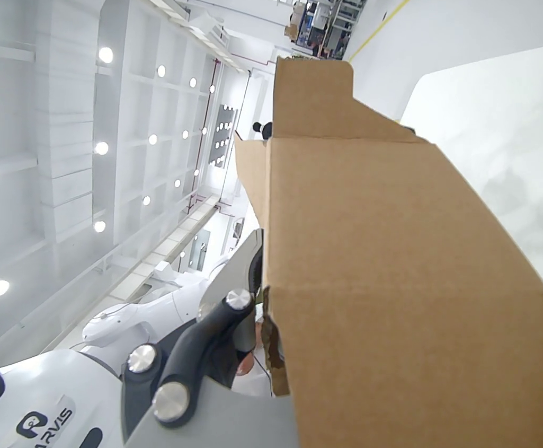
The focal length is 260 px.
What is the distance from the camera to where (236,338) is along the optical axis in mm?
80

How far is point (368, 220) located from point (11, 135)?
5155 mm

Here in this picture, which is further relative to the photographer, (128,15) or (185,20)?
(185,20)

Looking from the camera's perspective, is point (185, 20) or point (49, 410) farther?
point (185, 20)

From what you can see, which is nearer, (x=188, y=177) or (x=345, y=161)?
(x=345, y=161)

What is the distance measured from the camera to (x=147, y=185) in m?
5.709

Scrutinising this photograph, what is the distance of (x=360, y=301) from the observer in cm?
5.8

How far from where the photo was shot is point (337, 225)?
2.97 inches

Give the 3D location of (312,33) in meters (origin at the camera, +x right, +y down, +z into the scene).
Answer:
(0.712, -3.371, 4.285)

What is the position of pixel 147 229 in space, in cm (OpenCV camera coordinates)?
(-296.2, 11.1, 605.4)

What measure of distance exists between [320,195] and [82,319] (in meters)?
5.909

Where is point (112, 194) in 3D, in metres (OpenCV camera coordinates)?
(-3.034, -0.573, 4.830)

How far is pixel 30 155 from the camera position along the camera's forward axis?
3739mm

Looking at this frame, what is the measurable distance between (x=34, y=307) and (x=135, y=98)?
4.065 m

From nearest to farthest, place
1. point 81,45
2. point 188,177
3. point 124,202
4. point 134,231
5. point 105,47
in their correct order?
point 81,45 → point 105,47 → point 124,202 → point 134,231 → point 188,177

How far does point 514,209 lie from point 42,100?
5.221 m

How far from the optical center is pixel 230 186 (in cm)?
650.0

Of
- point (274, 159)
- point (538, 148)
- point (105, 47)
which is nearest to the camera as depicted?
point (274, 159)

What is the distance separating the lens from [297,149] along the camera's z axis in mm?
106

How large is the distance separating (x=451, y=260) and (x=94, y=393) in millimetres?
501

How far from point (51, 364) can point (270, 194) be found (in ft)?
1.734

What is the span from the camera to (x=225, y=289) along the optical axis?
0.303ft

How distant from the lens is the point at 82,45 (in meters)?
3.652
